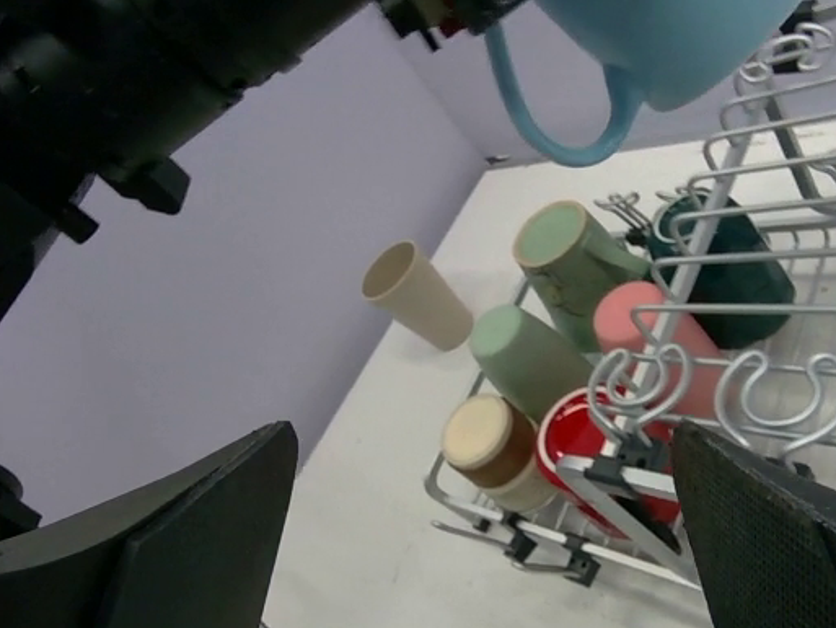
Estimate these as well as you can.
Which of the sage green cup near <567, 255> or the light blue cup near <670, 17> could a straight wire from the camera reach only using the longer length?
(A) the sage green cup
(B) the light blue cup
=> A
Suppose someone insists the sage green cup near <567, 255> is not farther from the camera than the light blue cup near <670, 17>. Are they right or wrong?
(A) right
(B) wrong
=> B
